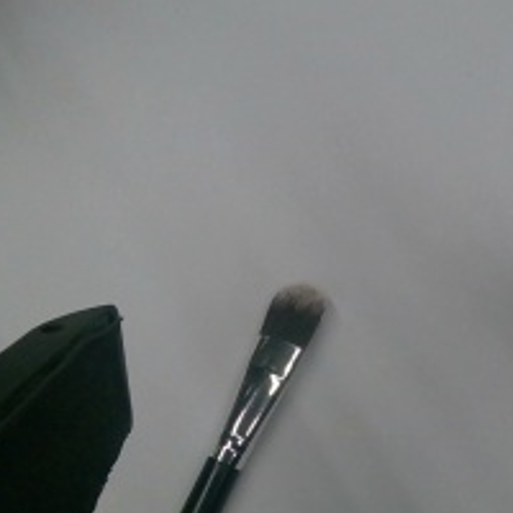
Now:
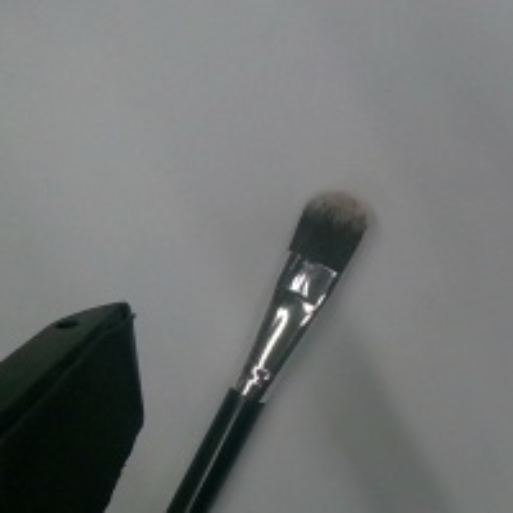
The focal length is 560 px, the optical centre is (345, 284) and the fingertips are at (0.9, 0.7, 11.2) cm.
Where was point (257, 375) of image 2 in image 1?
[230, 440]
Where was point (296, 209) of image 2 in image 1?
[264, 302]
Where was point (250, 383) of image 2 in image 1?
[224, 449]
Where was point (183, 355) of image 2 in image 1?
[163, 432]
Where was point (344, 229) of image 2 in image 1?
[305, 312]
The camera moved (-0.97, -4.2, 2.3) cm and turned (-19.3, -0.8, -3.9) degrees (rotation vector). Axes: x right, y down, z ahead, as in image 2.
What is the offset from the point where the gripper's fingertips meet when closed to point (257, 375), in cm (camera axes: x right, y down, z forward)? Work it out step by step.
In image 1: (230, 440)
Lens distortion: small
Without the rotation = (230, 440) rotated by (19.3, 0.8, 3.9) degrees = (238, 240)
Parallax in y = 240 - 375 = -135 px
Pixels from centre = 240 - 284 = -44 px
Depth = (focal length * move down - pixels from centre * move ahead) / parallax = (560 * (-4.2) - (-44) * 2.3) / (-135) = (-2352 - (-101.2)) / (-135) = -2250.8 / (-135) = 16.7 cm
Right of the camera = (x - centre x) * depth / focal length = (257 - 345) * 16.7 / 560 = -2.6 cm
Down from the camera = (y - centre y) * depth / focal length = (375 - 284) * 16.7 / 560 = 2.7 cm
From the fingertips = (right, down, depth) - fingertips = (-2.6, 2.7, 16.7) - (0.9, 0.7, 11.2) = (-3.5, 2.0, 5.5) cm
Is that point where the fingertips would close? no
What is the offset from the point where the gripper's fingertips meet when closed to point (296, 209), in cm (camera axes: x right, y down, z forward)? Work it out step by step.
In image 1: (264, 302)
Lens distortion: small
Without the rotation = (264, 302) rotated by (19.3, 0.8, 3.9) degrees = (274, 102)
Parallax in y = 102 - 209 = -107 px
Pixels from centre = 102 - 284 = -182 px
Depth = (focal length * move down - pixels from centre * move ahead) / parallax = (560 * (-4.2) - (-182) * 2.3) / (-107) = (-2352 - (-418.6)) / (-107) = -1933.4 / (-107) = 18.1 cm
Right of the camera = (x - centre x) * depth / focal length = (296 - 345) * 18.1 / 560 = -1.6 cm
Down from the camera = (y - centre y) * depth / focal length = (209 - 284) * 18.1 / 560 = -2.4 cm
From the fingertips = (right, down, depth) - fingertips = (-1.6, -2.4, 18.1) - (0.9, 0.7, 11.2) = (-2.5, -3.1, 6.9) cm
Is that point where the fingertips would close? no
